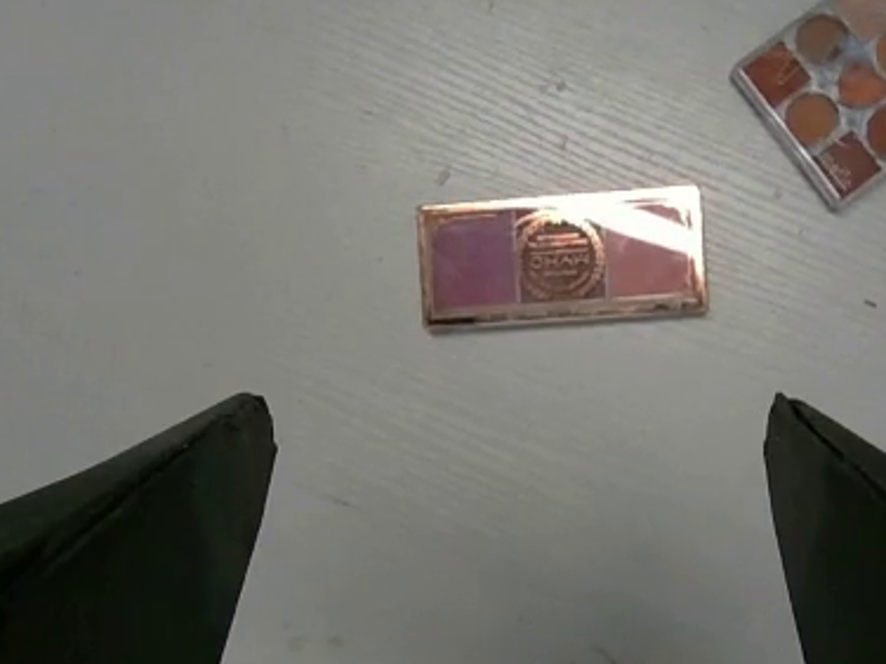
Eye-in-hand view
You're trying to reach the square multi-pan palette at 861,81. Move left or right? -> right
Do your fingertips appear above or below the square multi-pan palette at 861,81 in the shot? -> below
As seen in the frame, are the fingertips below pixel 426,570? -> no
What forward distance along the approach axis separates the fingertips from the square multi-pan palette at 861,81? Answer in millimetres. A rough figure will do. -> 199 millimetres
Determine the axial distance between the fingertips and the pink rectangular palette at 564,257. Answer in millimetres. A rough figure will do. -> 152 millimetres
